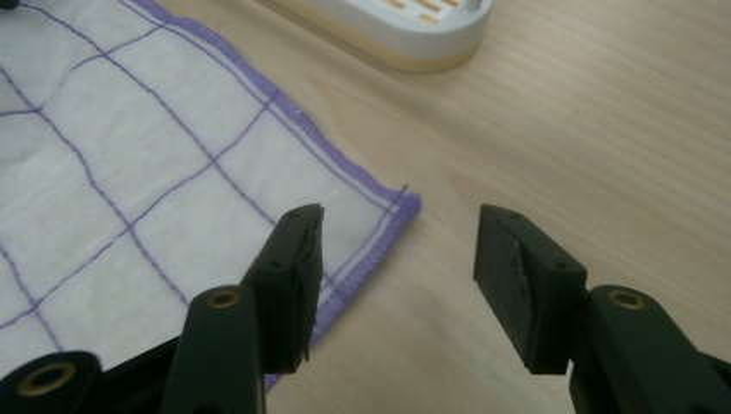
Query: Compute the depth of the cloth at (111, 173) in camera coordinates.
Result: roughly 17.4 centimetres
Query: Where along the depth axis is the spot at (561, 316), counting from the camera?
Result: roughly 7.2 centimetres
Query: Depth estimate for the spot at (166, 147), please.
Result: roughly 17.9 centimetres
